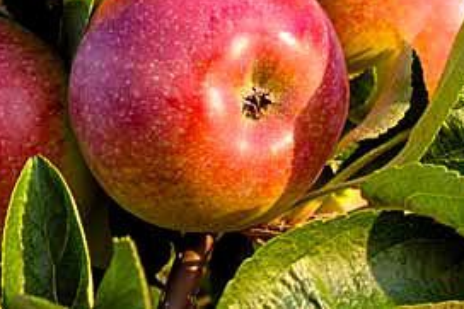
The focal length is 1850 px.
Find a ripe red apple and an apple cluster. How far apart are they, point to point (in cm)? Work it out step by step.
Ripe red apple: at (207, 93), depth ≈ 49.2 cm
Apple cluster: at (174, 23), depth ≈ 49.7 cm
Difference in the image plane ≈ 2.0 cm
Depth difference = 49.7 - 49.2 = 0.5 cm
Total distance = √(difference in the image plane² + depth difference²) = √(2.0² + 0.5²) = 2.1 cm
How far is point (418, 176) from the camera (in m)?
0.48
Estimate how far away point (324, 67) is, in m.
0.51
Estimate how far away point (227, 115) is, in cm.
49.5
